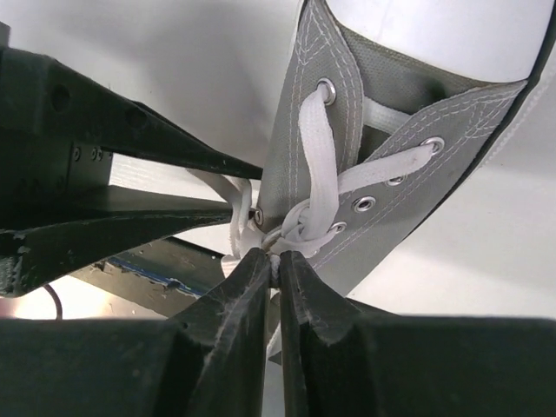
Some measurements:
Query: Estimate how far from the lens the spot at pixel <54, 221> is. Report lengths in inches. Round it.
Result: ~5 inches
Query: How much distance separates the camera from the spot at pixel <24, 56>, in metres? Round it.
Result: ~0.10 metres
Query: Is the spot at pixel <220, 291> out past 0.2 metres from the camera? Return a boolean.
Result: false
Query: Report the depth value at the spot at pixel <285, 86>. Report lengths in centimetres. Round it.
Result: ~14 centimetres
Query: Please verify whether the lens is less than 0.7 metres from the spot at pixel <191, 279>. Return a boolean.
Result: true
